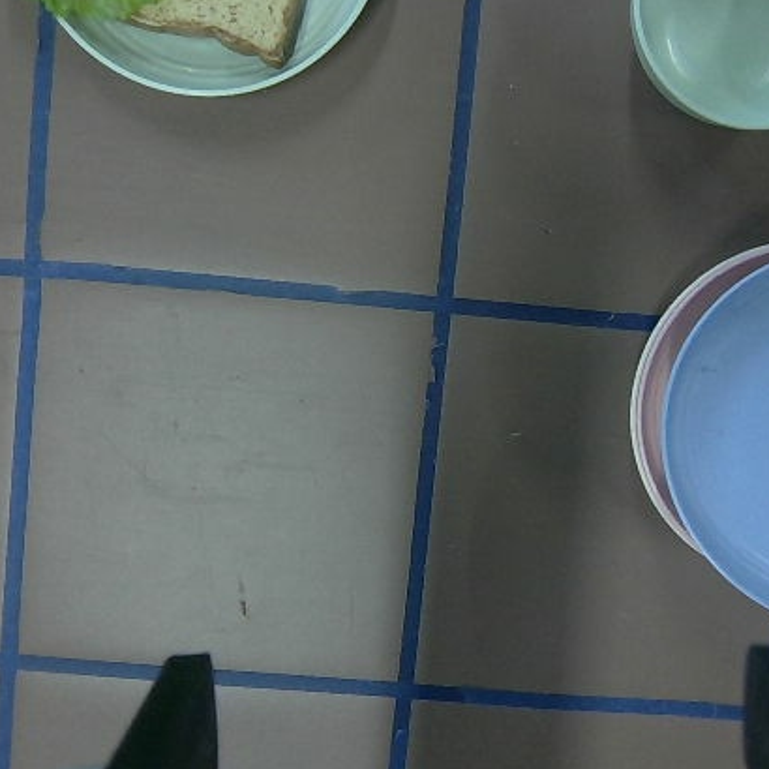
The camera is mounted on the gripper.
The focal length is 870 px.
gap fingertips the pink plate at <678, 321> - 37 cm
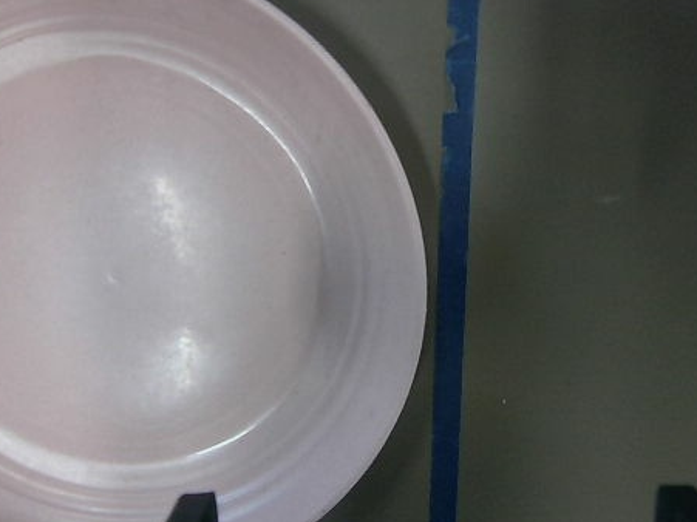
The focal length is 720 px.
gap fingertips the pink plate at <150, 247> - 13 cm
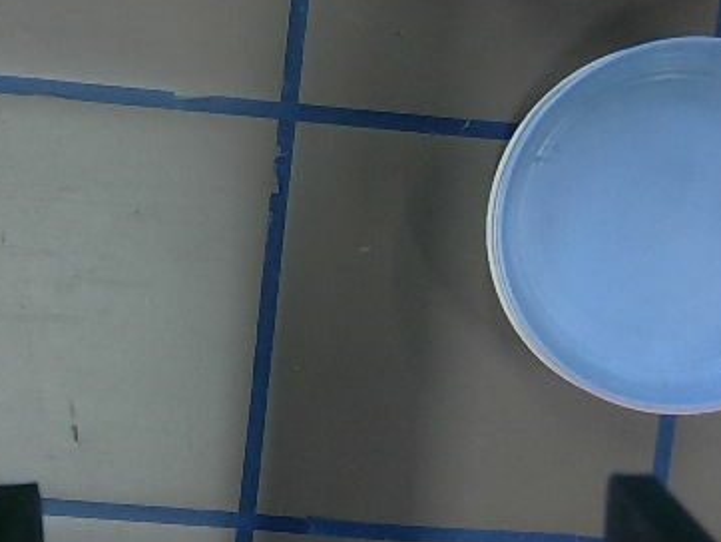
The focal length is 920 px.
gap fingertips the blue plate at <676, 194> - 43 cm
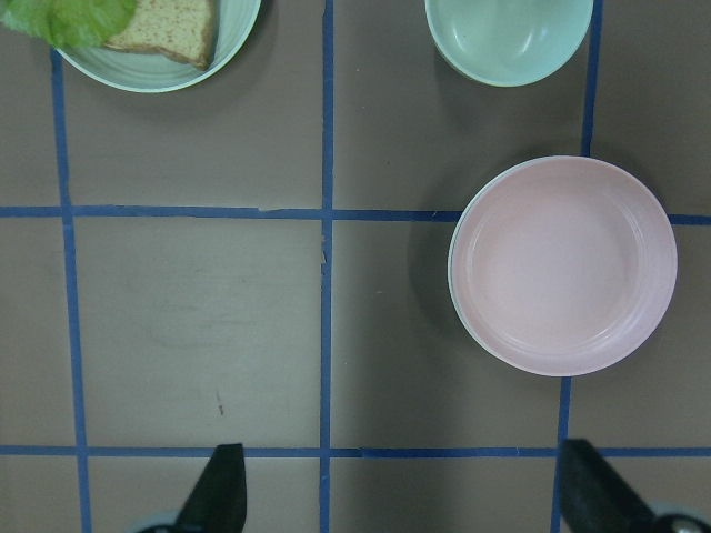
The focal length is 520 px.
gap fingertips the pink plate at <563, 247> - 38 cm
